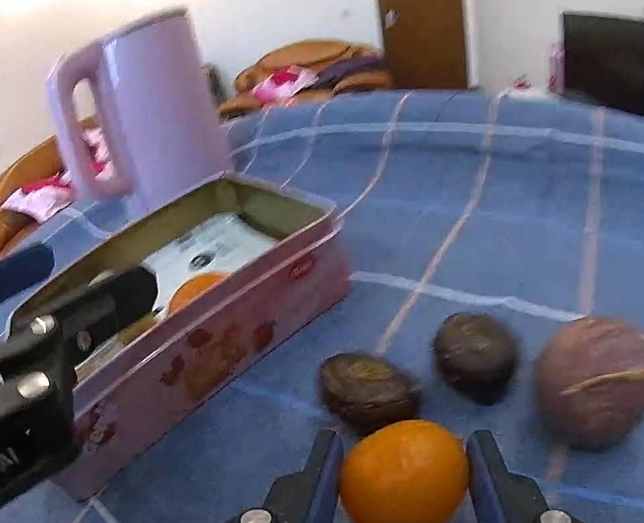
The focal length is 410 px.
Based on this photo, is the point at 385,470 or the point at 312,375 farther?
the point at 312,375

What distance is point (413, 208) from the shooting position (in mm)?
297

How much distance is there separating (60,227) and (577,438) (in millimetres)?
539

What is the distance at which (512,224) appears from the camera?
0.830ft

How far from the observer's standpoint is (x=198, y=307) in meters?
0.17

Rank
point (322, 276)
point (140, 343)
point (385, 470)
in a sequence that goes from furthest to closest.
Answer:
point (322, 276), point (140, 343), point (385, 470)

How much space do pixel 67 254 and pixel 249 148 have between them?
0.800 feet

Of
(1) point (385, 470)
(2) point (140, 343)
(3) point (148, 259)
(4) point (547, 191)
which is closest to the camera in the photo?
(1) point (385, 470)

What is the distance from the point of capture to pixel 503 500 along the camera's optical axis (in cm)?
7.0

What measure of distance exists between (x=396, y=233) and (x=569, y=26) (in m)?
1.96

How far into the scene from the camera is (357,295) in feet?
0.74

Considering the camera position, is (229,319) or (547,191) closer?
(229,319)

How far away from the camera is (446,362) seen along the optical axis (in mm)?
149

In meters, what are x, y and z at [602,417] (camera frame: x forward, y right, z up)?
(0.097, 0.086, -0.046)

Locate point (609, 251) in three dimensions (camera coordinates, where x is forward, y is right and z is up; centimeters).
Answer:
(20.9, 17.5, 1.3)

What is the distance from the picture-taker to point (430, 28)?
3610 mm

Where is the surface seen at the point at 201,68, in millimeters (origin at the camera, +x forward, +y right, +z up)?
(407, -140, 216)

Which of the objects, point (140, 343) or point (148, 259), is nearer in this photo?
point (140, 343)

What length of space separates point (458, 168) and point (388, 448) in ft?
0.86

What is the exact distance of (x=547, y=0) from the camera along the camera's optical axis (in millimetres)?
1895

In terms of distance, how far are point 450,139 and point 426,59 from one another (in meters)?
4.12

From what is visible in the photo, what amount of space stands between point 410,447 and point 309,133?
367mm

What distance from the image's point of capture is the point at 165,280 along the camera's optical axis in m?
0.29
